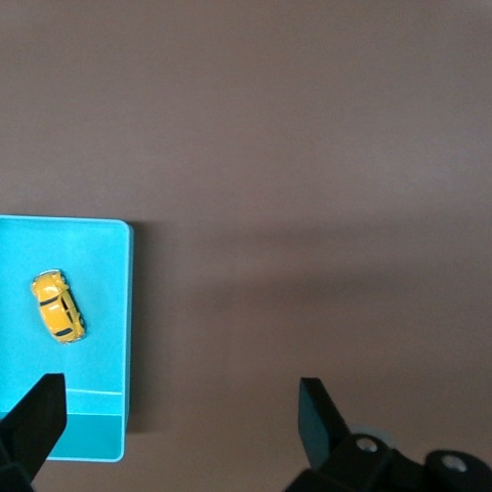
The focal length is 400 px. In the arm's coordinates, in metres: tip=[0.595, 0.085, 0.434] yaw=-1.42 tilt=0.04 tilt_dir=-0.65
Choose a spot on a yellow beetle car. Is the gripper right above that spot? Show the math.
Yellow beetle car: pixel (63, 318)
Spot straight below the gripper: (193, 274)
Gap right in the image ≈ -0.186 m
Gap up in the image ≈ -0.055 m
Image right, in the arm's axes = (cos(yaw), sin(yaw)) = (cos(-1.42), sin(-1.42)) = (0.150, -0.989)
Image up, in the arm's axes = (-sin(yaw), cos(yaw)) = (0.989, 0.150)
Move = gap right × image right + gap up × image up = -0.186 × (0.150, -0.989) + (-0.055) × (0.989, 0.150) = (-0.082, 0.176) m
Goal = tip + move = (0.595, 0.085) + (-0.082, 0.176) = (0.513, 0.261) m
Length of the move = √((-0.082)² + 0.176²) = 0.194 m
Lined up (within 0.02 m)? 0.194 ≥ 0.02, so no
